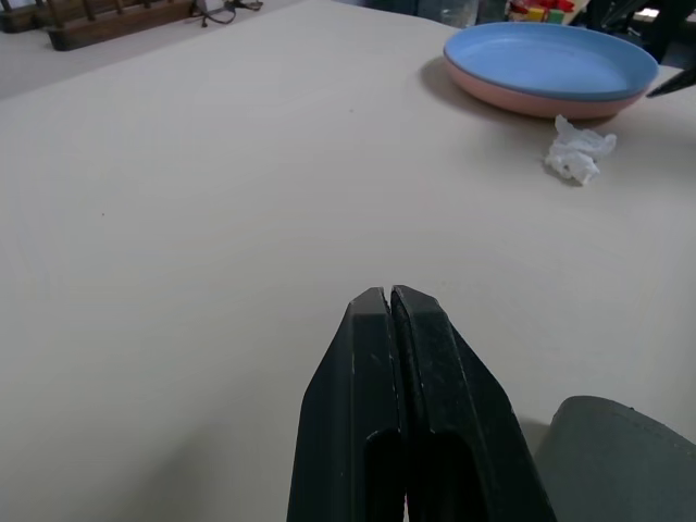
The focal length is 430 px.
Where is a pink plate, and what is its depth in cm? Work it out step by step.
Pixel: (511, 99)
Edges: (447, 63), (654, 79)
Apparent size = √((654 − 447)² + (79 − 63)²) = 208 px
Actual size ≈ 16.7 cm
Depth = focal length × actual size ÷ apparent size = 430 × 16.7 ÷ 208 = 34.5 cm
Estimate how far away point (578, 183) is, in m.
0.295
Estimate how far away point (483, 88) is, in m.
0.357
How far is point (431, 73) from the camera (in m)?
0.423
